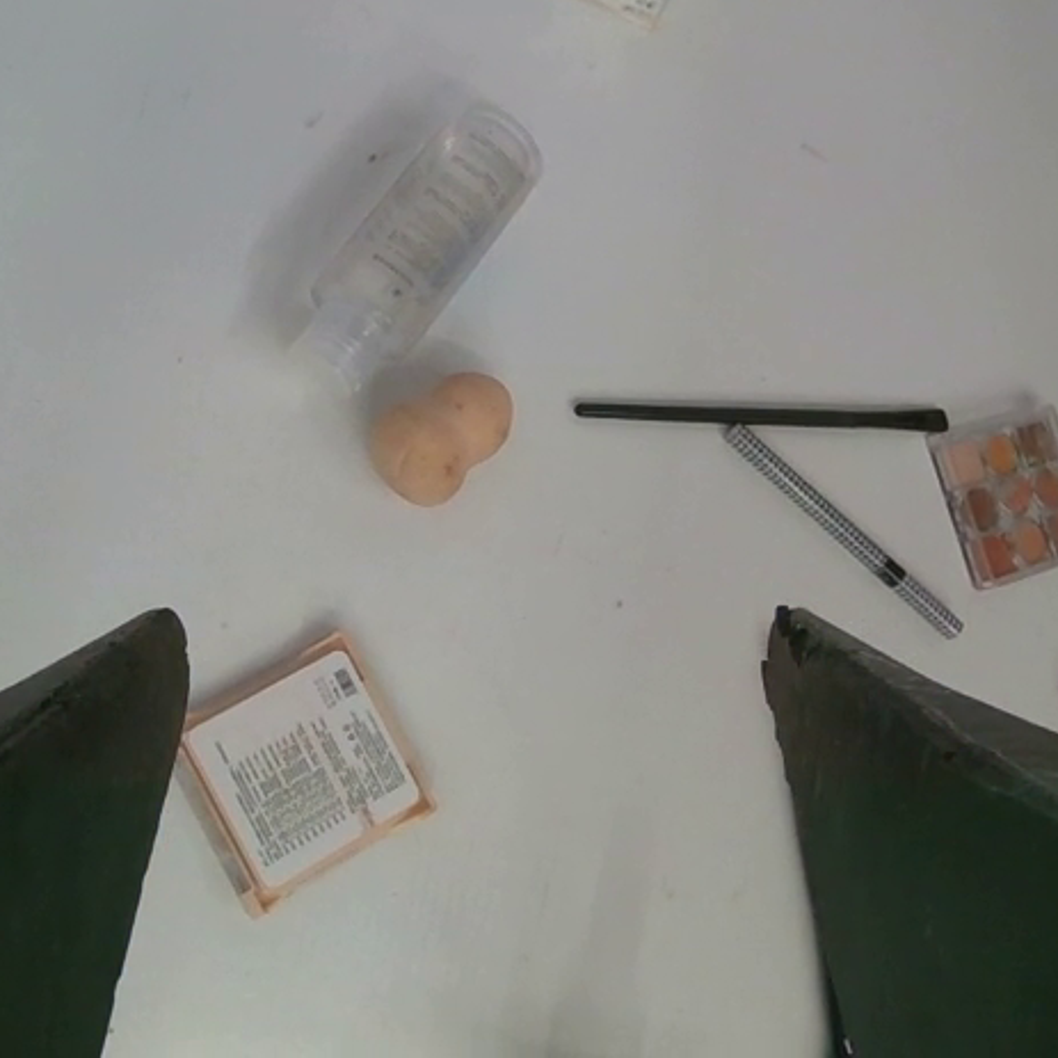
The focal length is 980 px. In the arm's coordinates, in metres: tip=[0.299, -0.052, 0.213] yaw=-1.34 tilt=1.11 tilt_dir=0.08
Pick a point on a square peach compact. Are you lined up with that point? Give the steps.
Square peach compact: pixel (1002, 458)
Spot straight below the gripper: (318, 678)
Offset right in the image: about 0.299 m
Offset up in the image: about 0.096 m
Image right, in the arm's axes = (cos(yaw), sin(yaw)) = (cos(-1.34), sin(-1.34)) = (0.229, -0.973)
Image up, in the arm's axes = (-sin(yaw), cos(yaw)) = (0.973, 0.229)
Move = offset right * image right + offset up * image up = 0.299 * (0.229, -0.973) + 0.096 * (0.973, 0.229) = (0.162, -0.269) m
Target = tip + move = (0.299, -0.052) + (0.162, -0.269) = (0.461, -0.321) m
Distance to move = sqrt(0.162^2 + (-0.269)^2) = 0.314 m
Lined up (within 0.02 m)? 0.314 >= 0.02, so no
